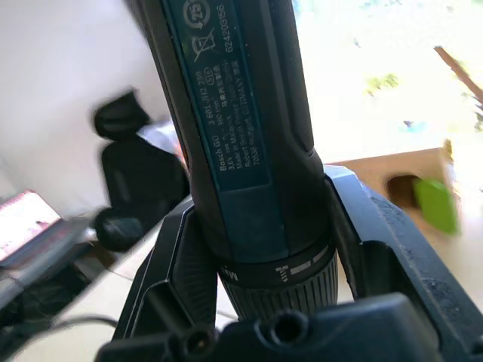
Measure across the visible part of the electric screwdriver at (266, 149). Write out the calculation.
Real size ≈ 3.1 cm
Edges: (187, 164), (313, 141)
Size in the image = √((313 - 187)² + (164 - 141)²) = 128 px
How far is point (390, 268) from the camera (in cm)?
5.7
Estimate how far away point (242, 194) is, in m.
0.069
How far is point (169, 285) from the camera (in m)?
0.060
